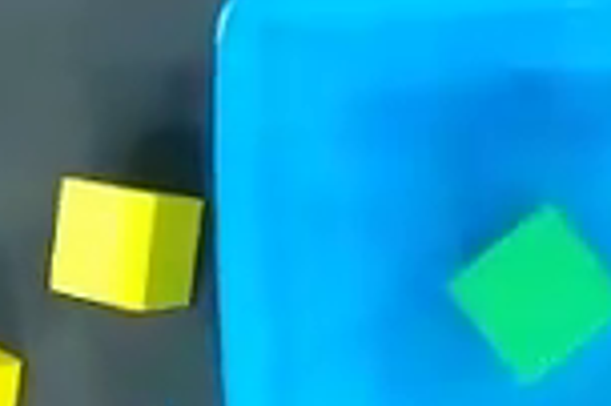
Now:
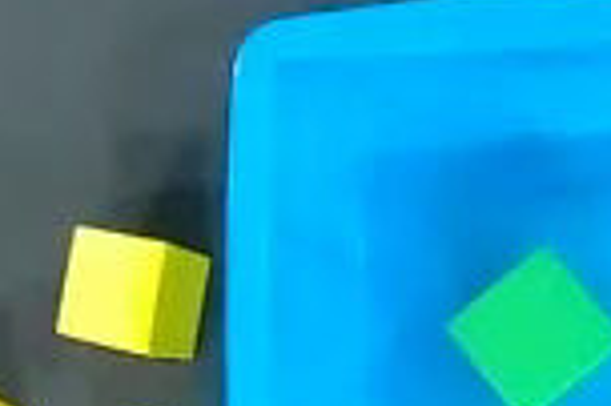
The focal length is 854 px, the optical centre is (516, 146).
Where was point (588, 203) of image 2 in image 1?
[593, 150]
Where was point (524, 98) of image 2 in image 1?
[528, 52]
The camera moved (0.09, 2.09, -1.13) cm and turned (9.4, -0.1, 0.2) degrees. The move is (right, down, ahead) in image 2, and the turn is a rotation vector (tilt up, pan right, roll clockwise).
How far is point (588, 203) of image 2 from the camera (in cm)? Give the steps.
Same point in image 1: (593, 150)
Lens distortion: small
Without the rotation = (593, 150) rotated by (-9.4, 0.1, -0.2) degrees = (596, 291)
Shift in y = 291 - 203 = 88 px
Pixels from centre = 291 - 146 = 145 px
Depth = (focal length · move down - pixels from centre · move ahead) / shift = (854 · 2.09 - 145 · (-1.13)) / 88 = (1784.86 - (-163.85)) / 88 = 1948.71 / 88 = 22.1 cm
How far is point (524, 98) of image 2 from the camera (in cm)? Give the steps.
Same point in image 1: (528, 52)
Lens distortion: small
Without the rotation = (528, 52) rotated by (-9.4, 0.1, -0.2) degrees = (529, 192)
Shift in y = 192 - 98 = 94 px
Pixels from centre = 192 - 146 = 46 px
Depth = (focal length · move down - pixels from centre · move ahead) / shift = (854 · 2.09 - 46 · (-1.13)) / 94 = (1784.86 - (-51.98)) / 94 = 1836.84 / 94 = 19.5 cm
